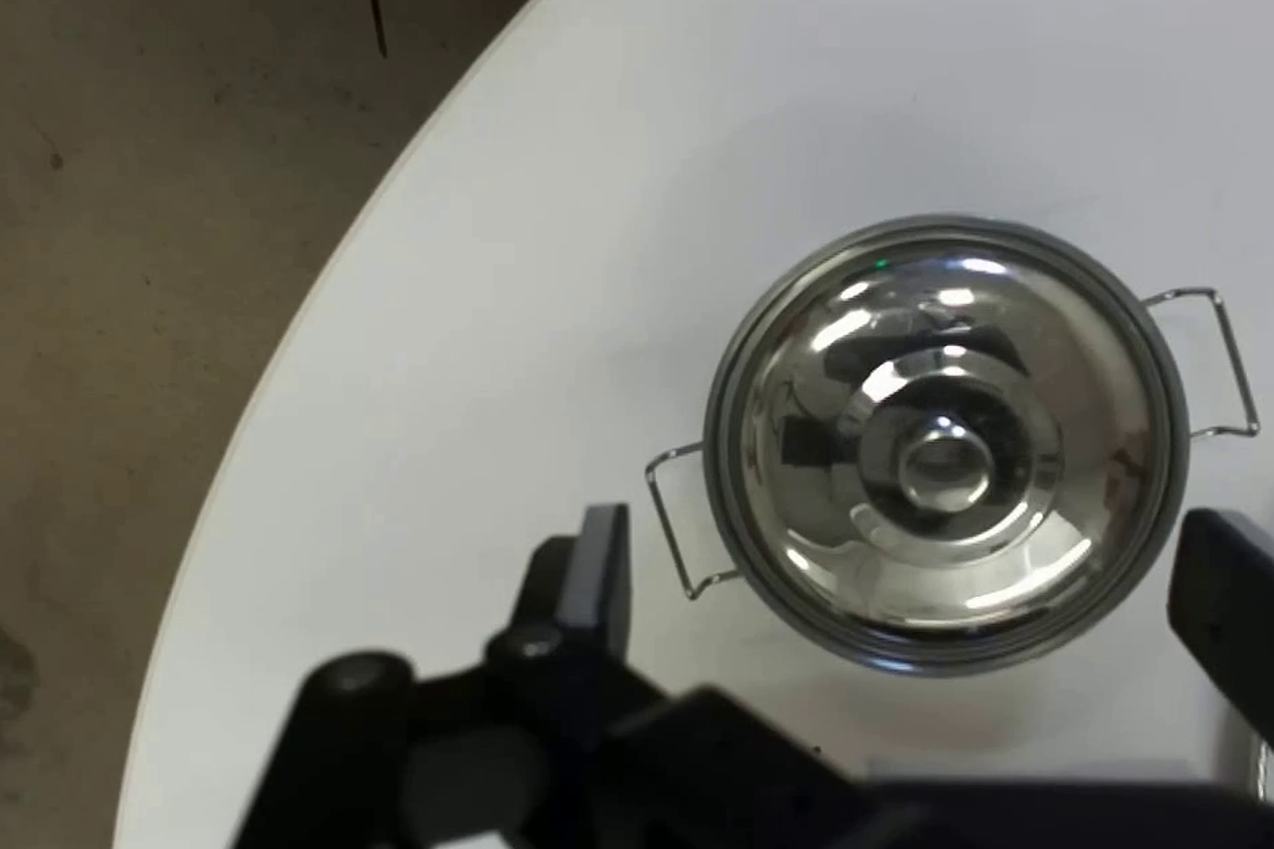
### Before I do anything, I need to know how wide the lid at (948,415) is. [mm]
I'd estimate 96 mm.

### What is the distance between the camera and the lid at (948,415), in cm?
Its depth is about 20.1 cm.

